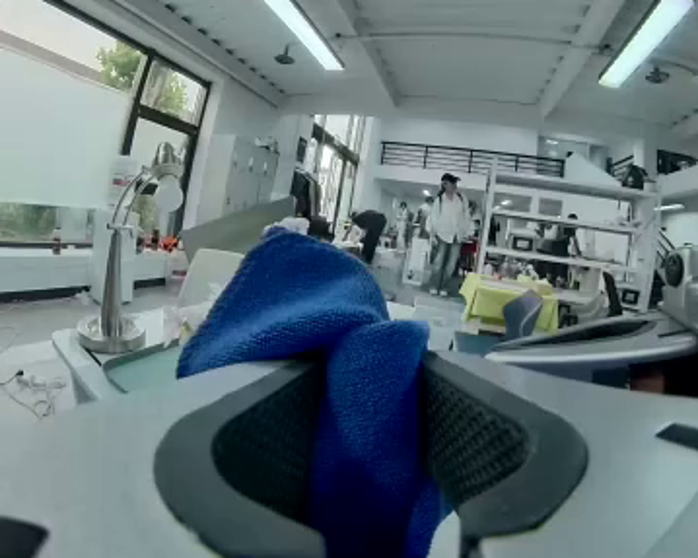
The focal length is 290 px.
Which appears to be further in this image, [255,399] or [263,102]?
[263,102]

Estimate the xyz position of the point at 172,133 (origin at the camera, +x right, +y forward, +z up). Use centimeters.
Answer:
(-207.4, 280.9, 157.0)

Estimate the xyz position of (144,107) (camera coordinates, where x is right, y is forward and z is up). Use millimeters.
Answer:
(-2200, 2392, 1669)

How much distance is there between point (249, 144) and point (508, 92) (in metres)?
3.138

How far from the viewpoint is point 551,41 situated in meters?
1.554

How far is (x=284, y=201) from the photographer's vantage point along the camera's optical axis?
12.466ft

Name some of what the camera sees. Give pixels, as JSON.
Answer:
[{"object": "cloth", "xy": [308, 298]}]

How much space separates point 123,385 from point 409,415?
21.79 inches

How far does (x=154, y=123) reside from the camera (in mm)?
2569

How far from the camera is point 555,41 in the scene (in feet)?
5.053

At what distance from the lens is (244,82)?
302.9 cm

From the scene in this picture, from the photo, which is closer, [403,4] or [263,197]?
[403,4]

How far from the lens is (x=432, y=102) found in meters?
3.179

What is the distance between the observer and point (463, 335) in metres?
2.025

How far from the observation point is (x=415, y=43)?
210.7cm

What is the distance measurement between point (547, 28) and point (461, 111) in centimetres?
166.8

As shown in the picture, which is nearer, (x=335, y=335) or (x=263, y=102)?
(x=335, y=335)

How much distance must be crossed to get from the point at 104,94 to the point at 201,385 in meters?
3.412
